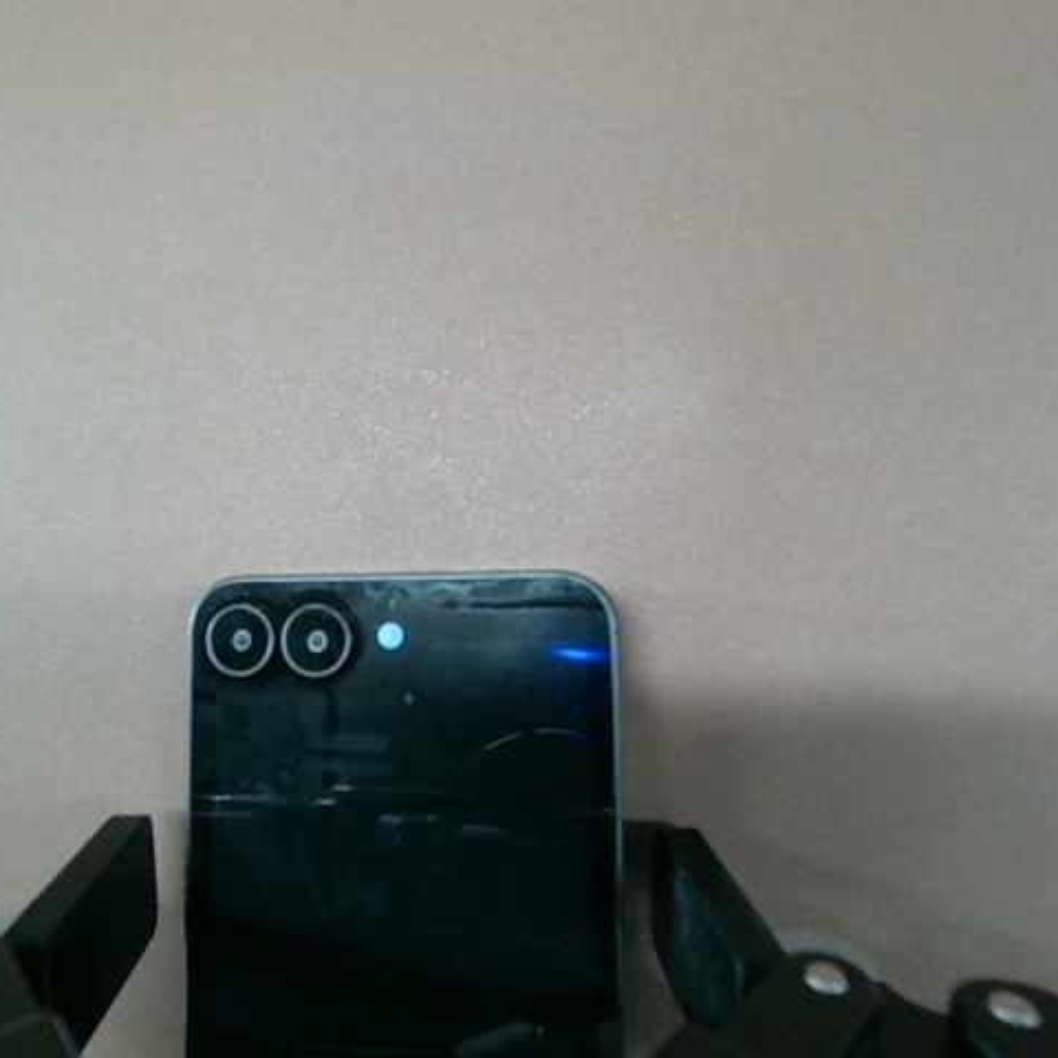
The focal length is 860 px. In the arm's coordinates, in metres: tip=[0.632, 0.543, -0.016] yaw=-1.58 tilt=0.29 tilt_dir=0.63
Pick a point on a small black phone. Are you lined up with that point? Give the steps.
Small black phone: at (395, 814)
Going straight down, the gripper lands at: (412, 842)
Offset right in the picture ≈ 0.003 m
Offset up in the picture ≈ 0.011 m
Picture right, in the arm's axes = (cos(yaw), sin(yaw)) = (cos(-1.58), sin(-1.58)) = (-0.009, -1.000)
Picture up, in the arm's axes = (-sin(yaw), cos(yaw)) = (1.000, -0.009)
Move = offset right * picture right + offset up * picture up = 0.003 * (-0.009, -1.000) + 0.011 * (1.000, -0.009) = (0.011, -0.003) m
New position = tip + move = (0.632, 0.543) + (0.011, -0.003) = (0.643, 0.540) m
Length of the move = sqrt(0.011^2 + (-0.003)^2) = 0.011 m
Lined up (within 0.02 m)? 0.011 < 0.02, so yes
